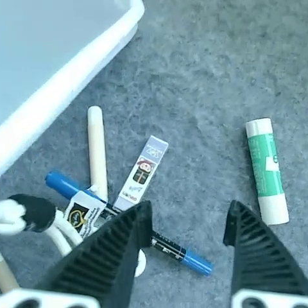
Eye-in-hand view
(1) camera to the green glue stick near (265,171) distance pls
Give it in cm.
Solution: Maybe 21.6 cm.
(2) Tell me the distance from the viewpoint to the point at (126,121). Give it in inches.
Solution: It's about 9.4 in away.
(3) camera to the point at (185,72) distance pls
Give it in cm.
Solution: It's roughly 24.4 cm from the lens.
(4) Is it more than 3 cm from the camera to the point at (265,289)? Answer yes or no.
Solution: Yes
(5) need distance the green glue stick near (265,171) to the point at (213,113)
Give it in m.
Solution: My estimate is 0.064 m.
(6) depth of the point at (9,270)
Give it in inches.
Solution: It's about 8.7 in away.
